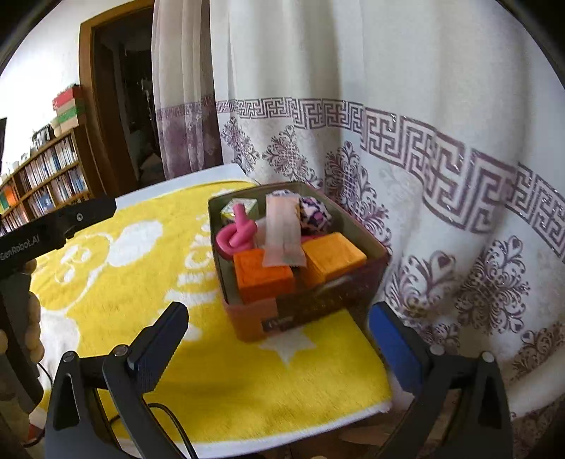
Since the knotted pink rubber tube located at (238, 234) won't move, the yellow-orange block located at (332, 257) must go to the left in the image to meet it.
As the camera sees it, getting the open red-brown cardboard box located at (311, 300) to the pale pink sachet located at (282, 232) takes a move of 2.6 centimetres to the left, 6.4 centimetres up and 4.1 centimetres forward.
